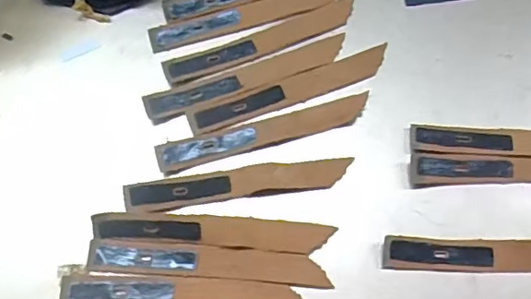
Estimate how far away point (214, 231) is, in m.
0.288
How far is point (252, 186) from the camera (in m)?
0.297
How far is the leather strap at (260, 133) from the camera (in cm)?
31.4
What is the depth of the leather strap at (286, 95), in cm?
32.4
